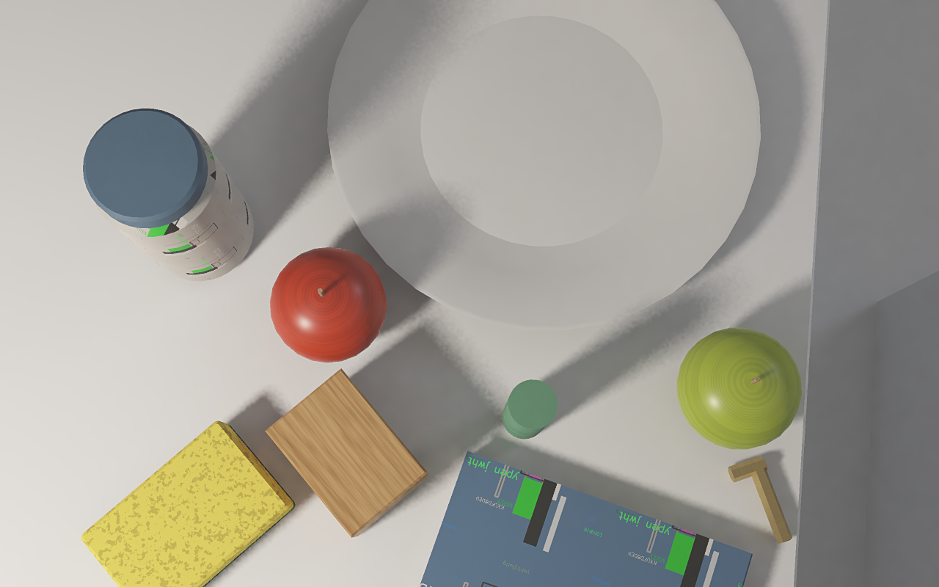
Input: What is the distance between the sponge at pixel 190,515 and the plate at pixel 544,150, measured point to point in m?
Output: A string stretched from the sponge at pixel 190,515 to the plate at pixel 544,150 would measure 0.297 metres.
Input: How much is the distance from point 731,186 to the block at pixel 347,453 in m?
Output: The distance from point 731,186 to the block at pixel 347,453 is 0.272 metres.
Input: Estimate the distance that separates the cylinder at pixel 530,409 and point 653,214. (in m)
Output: The direct distance between the cylinder at pixel 530,409 and point 653,214 works out to 0.162 metres.
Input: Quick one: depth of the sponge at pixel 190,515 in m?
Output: Along the camera's viewing axis, the sponge at pixel 190,515 is 0.603 metres out.
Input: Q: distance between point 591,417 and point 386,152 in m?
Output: The distance from point 591,417 to point 386,152 is 0.200 metres.
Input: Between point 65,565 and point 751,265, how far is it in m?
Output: Taking depth into account, point 751,265 and point 65,565 are 0.436 metres apart.
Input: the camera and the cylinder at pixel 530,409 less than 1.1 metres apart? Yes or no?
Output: Yes.
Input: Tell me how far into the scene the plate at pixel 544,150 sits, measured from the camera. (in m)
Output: Seen from the camera, the plate at pixel 544,150 lies at a depth of 0.672 metres.
